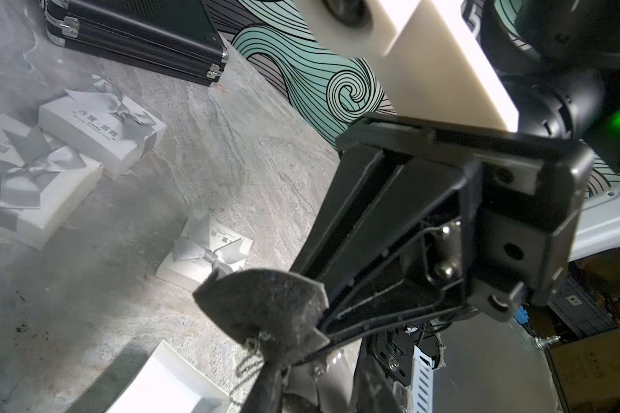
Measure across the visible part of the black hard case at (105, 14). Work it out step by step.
Actual size ≈ 20.8 cm
Edge pixels: (45, 14), (208, 14)
Apparent size = 208 - 45 = 163 px
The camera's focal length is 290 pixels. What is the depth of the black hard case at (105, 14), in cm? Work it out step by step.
Depth = focal length · actual size / apparent size = 290 · 20.8 / 163 = 37.0 cm
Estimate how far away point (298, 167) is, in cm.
50.1
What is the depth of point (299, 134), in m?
0.563
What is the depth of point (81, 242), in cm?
24.5
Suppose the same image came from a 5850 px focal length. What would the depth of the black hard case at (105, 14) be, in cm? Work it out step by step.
Depth = focal length · actual size / apparent size = 5850 · 20.8 / 163 = 746.5 cm
